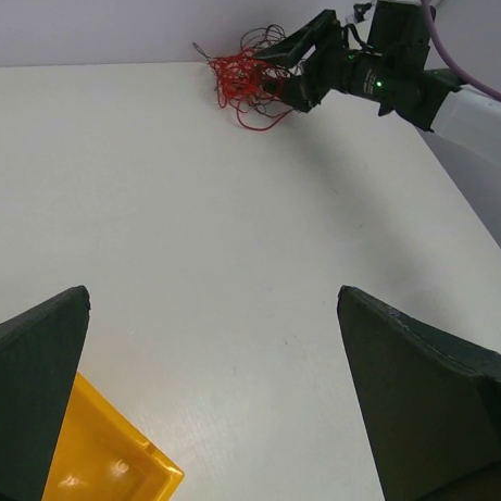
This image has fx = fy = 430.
What is the forward (approach-axis) distance from the jaw tips to the yellow bin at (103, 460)? Answer in centimetres. Leave out the unit. Answer: 1.6
From the wrist camera view, is the yellow bin on the gripper's left side? Yes or no? Answer: yes
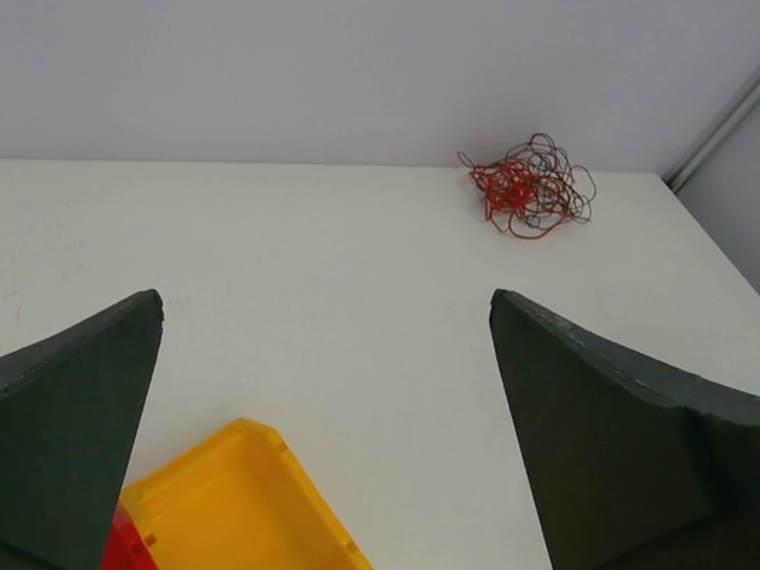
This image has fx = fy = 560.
What is the forward (approach-axis) distance from the jaw tips to the yellow bin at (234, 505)? Answer in centimetres. Leave out the unit. Answer: 4.5
From the wrist camera view, is the yellow bin on the gripper's left side? Yes or no? Answer: yes
